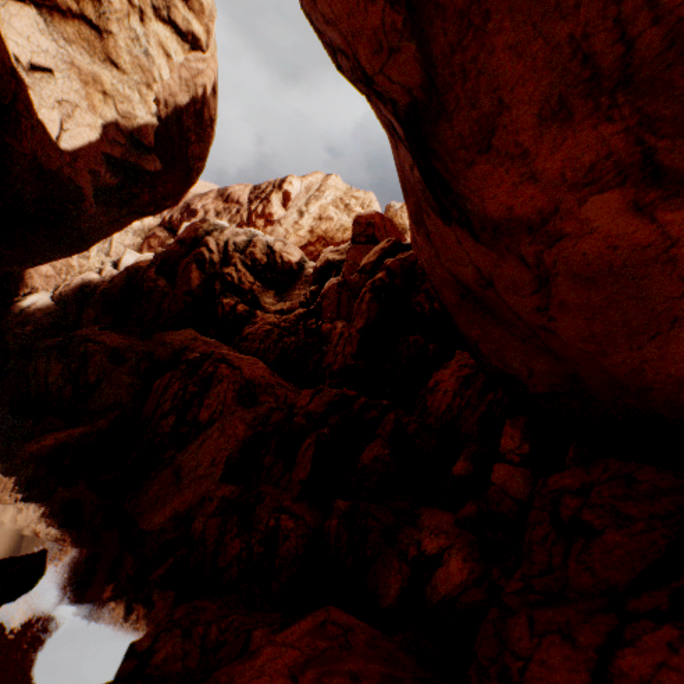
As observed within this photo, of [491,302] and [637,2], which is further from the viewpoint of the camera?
[491,302]

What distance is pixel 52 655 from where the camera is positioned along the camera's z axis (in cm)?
1059

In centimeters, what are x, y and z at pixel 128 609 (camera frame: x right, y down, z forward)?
(-610, 759, 1290)

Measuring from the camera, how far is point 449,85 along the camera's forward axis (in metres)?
5.40

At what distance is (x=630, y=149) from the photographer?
204 inches

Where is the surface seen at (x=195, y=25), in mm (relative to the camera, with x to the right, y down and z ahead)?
(-6684, -14401, 19428)

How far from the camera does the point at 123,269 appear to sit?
39351 millimetres

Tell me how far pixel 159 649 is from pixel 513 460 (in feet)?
32.5

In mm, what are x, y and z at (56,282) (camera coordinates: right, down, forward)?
(-24003, -5021, 36573)

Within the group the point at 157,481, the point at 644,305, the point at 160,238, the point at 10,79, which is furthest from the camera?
the point at 160,238

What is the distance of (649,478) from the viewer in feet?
24.8

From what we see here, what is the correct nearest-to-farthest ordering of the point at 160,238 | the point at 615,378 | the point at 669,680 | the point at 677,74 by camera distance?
the point at 677,74 → the point at 669,680 → the point at 615,378 → the point at 160,238

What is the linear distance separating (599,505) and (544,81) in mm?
6655

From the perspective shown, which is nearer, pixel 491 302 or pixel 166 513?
pixel 491 302

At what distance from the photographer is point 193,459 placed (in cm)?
2011

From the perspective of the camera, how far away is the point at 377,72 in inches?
233

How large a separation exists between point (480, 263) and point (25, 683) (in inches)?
512

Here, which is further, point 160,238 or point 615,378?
point 160,238

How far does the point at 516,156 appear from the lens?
5.91 metres

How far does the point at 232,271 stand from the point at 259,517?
23936 mm

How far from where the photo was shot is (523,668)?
5.96 meters

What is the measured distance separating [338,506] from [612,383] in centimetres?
862

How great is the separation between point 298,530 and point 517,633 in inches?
333
